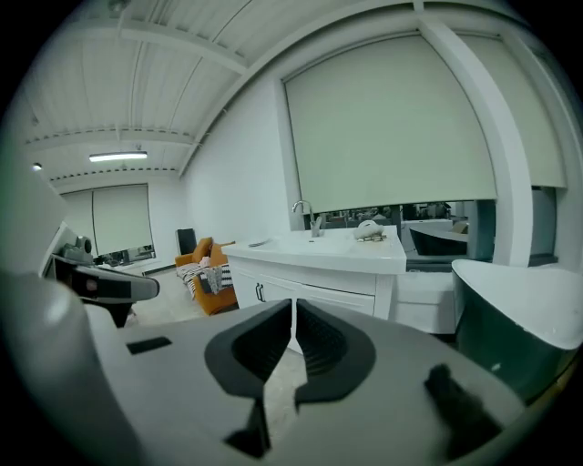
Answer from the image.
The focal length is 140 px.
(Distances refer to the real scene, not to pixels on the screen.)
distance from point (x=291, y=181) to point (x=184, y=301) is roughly 2.20 metres
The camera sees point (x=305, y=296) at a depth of 0.57 metres.
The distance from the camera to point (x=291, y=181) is 1.19 metres.
